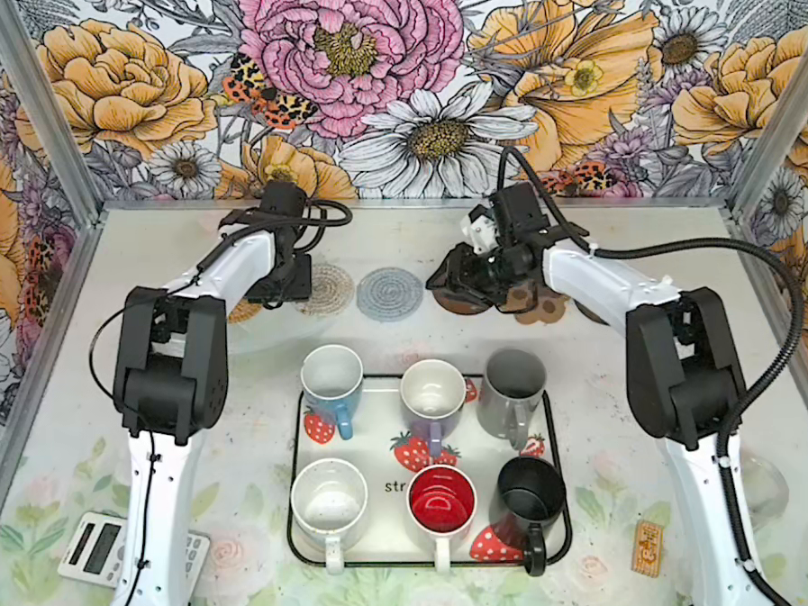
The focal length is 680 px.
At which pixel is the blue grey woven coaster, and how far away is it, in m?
(385, 293), 1.109 m
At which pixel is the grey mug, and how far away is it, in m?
(514, 375), 0.908 m
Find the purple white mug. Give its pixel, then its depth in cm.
(434, 389), 93.1 cm
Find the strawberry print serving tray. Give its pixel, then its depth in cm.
(395, 468), 92.5 cm
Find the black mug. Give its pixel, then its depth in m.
(532, 490), 0.880 m
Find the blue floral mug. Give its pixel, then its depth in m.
(331, 375), 0.942 m
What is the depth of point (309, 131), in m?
1.172
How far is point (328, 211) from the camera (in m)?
0.997
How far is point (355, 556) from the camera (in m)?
0.829
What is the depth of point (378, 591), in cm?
82.0
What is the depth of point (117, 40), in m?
1.039
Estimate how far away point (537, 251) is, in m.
0.831
